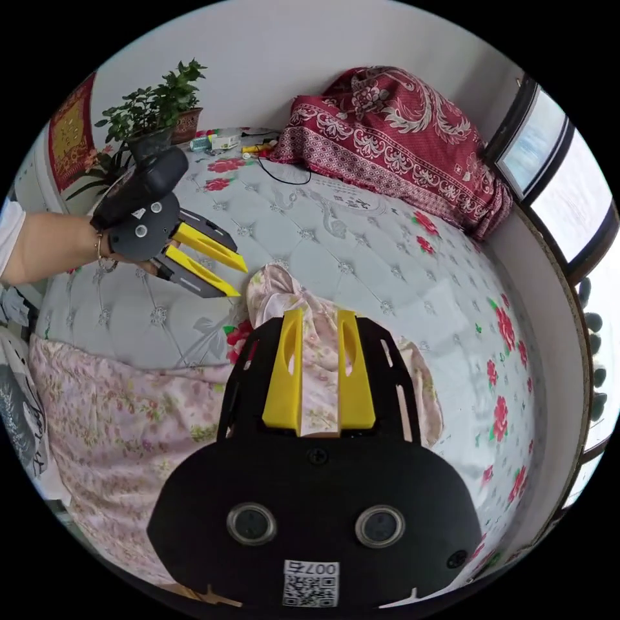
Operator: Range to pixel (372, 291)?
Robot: The depth is 345 millimeters.
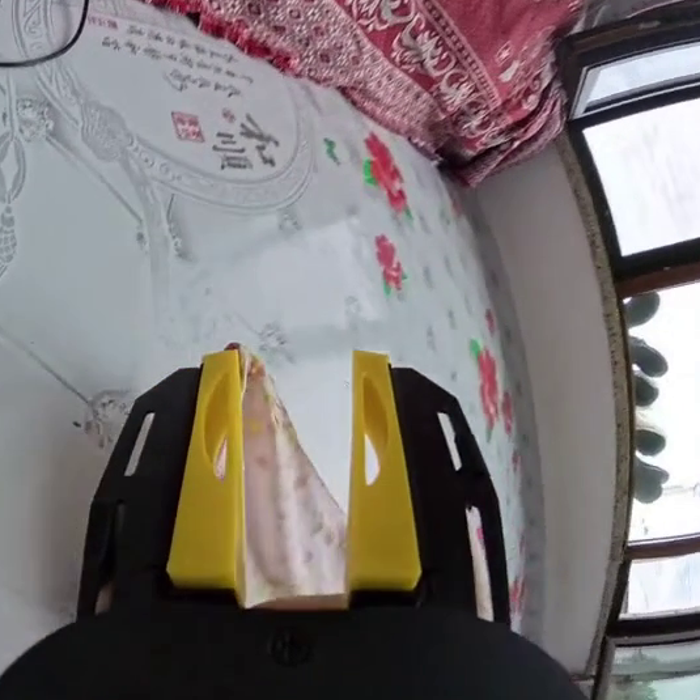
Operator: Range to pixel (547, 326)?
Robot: The depth is 1108 millimeters.
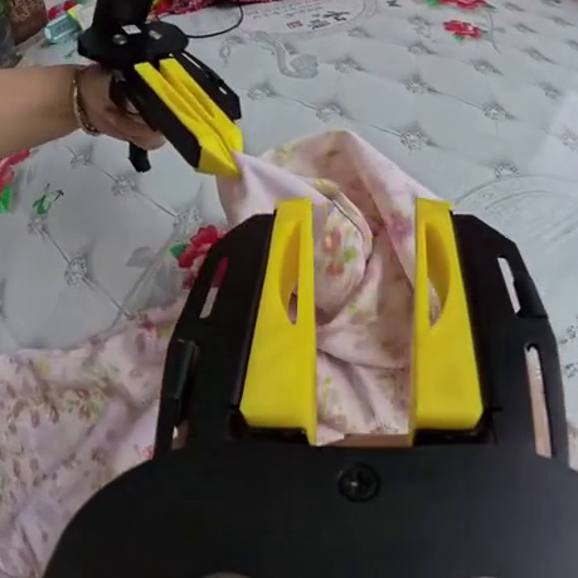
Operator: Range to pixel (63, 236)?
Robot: The depth is 374 millimeters.
